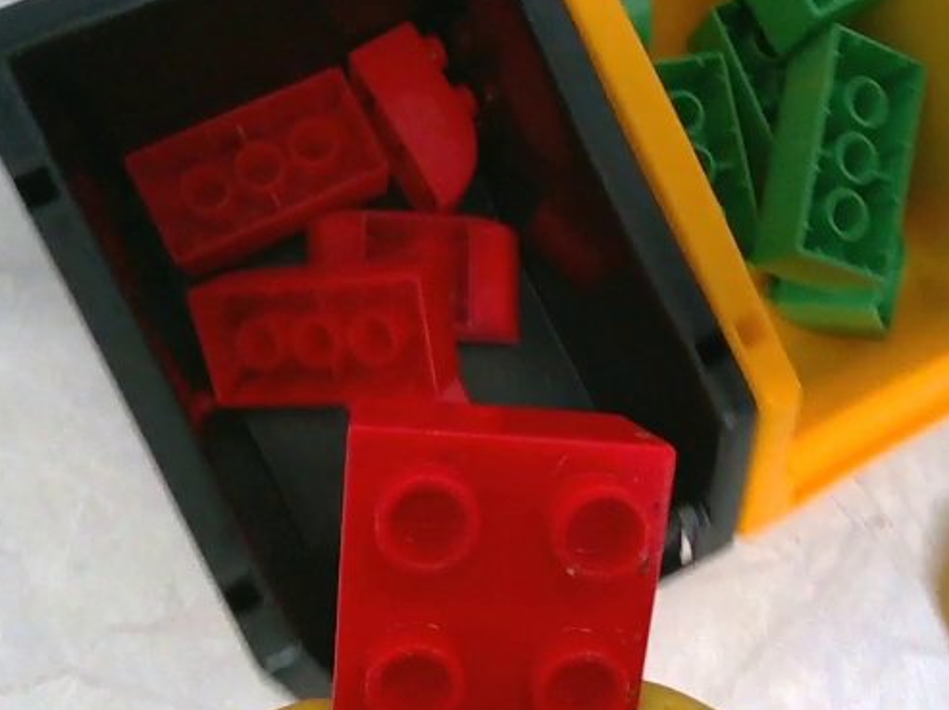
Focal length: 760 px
If this photo were flipped left to right, would the green brick at (853,95) appear to the left or right of the red lego at (233,183)?
Answer: left
A tool is carried from the green brick at (853,95) straight over to the red lego at (233,183). Does it head right or left in the picture?
Answer: left
